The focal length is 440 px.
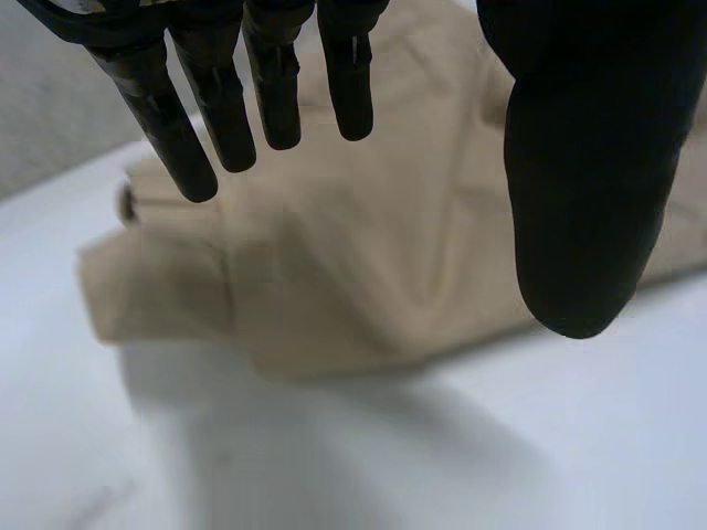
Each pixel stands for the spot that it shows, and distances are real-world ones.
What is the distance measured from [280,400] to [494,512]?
0.295 ft

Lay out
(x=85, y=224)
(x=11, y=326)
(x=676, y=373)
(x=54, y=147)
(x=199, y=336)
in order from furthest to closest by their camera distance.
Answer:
(x=54, y=147), (x=85, y=224), (x=11, y=326), (x=199, y=336), (x=676, y=373)

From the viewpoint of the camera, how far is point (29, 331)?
26.2cm

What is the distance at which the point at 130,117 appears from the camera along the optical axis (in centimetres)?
62.3

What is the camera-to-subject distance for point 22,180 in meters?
0.57

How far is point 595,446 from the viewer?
140 millimetres

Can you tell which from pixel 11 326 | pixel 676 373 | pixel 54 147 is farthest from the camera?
pixel 54 147

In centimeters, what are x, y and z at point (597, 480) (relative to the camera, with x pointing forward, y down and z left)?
(13.2, 6.5, -7.4)

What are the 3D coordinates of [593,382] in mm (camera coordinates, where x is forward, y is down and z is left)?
(156, 41, -87)

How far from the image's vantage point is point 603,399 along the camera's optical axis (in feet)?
0.50

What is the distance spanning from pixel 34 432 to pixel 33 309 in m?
0.11

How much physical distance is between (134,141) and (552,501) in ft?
2.24

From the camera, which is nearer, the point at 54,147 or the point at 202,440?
the point at 202,440

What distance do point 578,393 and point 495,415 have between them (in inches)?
1.22

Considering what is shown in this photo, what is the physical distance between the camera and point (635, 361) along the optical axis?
159mm

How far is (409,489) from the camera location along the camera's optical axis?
0.461 feet

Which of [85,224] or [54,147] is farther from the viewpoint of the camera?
[54,147]

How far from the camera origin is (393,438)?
15.5 centimetres

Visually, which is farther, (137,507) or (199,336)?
(199,336)

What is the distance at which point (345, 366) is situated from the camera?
18.8cm

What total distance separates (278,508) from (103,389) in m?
0.12

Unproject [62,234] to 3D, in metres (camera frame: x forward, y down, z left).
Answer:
(0.380, -0.030, 0.258)
